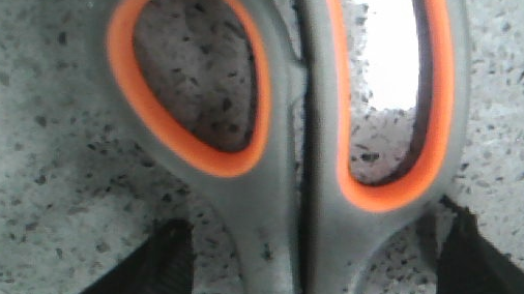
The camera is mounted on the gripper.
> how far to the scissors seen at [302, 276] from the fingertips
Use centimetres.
I'd put it at 0.7 centimetres.
